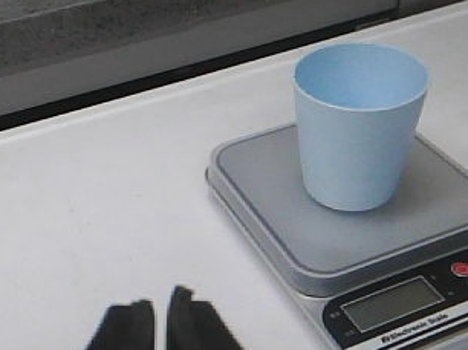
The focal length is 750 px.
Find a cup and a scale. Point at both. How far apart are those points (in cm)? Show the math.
Cup: pixel (360, 93), depth: about 46.3 cm
Scale: pixel (410, 285), depth: about 43.0 cm
Gap in the image plane: about 11.5 cm
Depth gap = 46.3 - 43.0 = 3.3 cm
Distance = sqrt(gap in the image plane^2 + depth gap^2) = sqrt(11.5^2 + 3.3^2) = 12.0 cm
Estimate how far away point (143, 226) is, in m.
0.52
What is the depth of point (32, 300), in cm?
47.3
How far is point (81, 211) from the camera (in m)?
0.54
